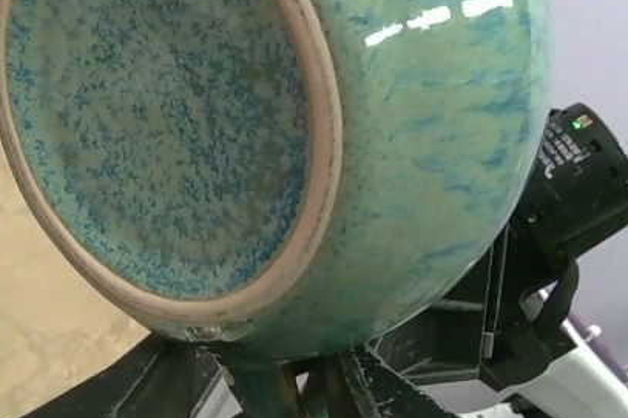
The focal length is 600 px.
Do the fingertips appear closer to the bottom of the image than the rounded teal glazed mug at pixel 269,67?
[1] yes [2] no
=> 1
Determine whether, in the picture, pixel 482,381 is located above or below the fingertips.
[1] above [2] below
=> 2
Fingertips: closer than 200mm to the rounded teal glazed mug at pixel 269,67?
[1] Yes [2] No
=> 1
